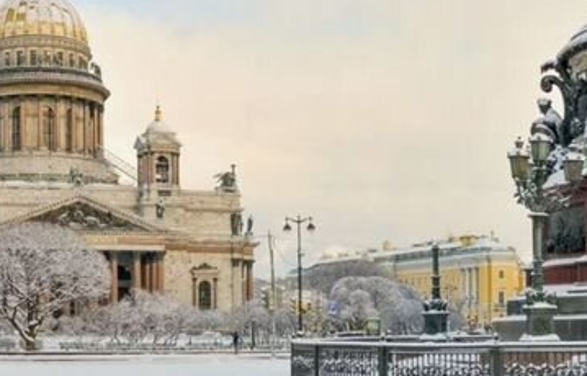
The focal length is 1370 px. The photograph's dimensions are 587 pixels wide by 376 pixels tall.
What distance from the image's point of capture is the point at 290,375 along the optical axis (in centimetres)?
3641

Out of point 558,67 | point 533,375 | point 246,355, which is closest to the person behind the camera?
point 533,375

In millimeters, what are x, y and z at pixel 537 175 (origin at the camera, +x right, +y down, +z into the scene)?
(4915, -250, 27816)

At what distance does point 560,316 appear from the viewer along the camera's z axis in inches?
1155

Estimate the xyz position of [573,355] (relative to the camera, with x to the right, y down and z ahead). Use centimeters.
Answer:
(506, 303, 2503)

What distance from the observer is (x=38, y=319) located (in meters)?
74.8

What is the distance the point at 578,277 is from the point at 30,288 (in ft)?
164

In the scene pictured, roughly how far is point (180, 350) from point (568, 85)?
137 feet

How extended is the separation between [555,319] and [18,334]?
54.2 meters

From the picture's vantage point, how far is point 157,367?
47512 mm

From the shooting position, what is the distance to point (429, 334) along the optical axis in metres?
38.7

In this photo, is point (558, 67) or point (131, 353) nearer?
point (558, 67)

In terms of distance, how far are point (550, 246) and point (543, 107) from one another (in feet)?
10.9

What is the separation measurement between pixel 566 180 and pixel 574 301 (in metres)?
2.55

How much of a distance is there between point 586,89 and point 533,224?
5028 millimetres

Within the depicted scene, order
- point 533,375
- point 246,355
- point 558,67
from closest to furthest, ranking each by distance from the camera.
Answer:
1. point 533,375
2. point 558,67
3. point 246,355

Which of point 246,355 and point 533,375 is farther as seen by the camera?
point 246,355

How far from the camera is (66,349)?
7260cm

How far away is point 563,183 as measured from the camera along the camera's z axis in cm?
3033

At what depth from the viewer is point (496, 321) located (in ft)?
108

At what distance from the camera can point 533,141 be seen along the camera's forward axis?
1082 inches

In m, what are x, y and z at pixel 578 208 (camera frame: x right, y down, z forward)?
(6.20, 0.44, 30.10)
